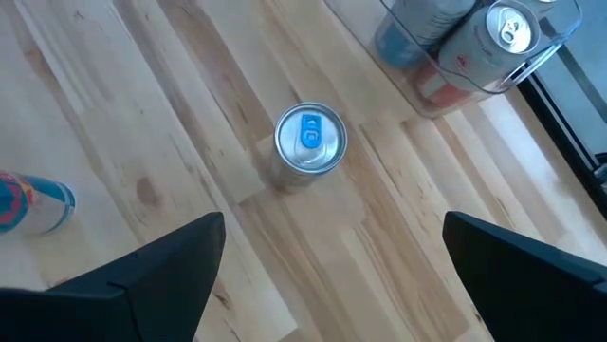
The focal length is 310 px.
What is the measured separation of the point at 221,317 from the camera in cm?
31.0

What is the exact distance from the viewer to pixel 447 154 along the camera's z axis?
38.3cm

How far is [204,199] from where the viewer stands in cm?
32.7

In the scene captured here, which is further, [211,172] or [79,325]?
[211,172]

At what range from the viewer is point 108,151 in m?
0.319

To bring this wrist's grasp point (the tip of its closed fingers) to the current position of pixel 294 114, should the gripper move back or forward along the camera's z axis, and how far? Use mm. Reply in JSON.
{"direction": "forward", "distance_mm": 112}

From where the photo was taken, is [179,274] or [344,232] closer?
[179,274]

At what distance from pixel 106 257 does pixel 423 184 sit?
1.156 ft

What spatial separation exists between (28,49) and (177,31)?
0.499 feet

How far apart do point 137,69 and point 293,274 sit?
0.282m

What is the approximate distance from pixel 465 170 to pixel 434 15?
19.0cm

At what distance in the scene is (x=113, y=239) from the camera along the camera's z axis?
0.306 meters

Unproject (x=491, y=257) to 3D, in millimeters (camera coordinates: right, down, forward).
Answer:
(49, 23, 83)

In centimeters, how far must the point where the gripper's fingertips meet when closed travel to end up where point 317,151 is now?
11.3

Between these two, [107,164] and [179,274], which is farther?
[107,164]

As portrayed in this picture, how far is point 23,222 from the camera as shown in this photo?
0.242 m

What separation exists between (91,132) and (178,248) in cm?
31.9

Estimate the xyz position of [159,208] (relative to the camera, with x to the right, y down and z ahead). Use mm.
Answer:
(-155, 38, 318)

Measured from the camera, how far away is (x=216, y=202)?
0.329 metres

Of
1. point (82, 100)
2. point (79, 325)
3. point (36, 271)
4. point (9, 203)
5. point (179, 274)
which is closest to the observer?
point (79, 325)

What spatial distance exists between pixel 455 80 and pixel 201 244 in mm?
318

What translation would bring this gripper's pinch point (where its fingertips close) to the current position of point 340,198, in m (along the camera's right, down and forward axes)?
(0.024, 0.011, 0.242)

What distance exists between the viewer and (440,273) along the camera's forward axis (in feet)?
1.168

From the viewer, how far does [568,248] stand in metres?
0.388

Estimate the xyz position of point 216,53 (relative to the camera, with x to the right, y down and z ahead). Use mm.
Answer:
(-108, -137, 357)

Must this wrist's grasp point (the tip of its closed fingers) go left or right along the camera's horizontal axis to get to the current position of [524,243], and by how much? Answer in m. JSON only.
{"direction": "right", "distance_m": 0.044}

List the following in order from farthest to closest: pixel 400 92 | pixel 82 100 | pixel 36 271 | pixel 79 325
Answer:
pixel 400 92
pixel 82 100
pixel 36 271
pixel 79 325
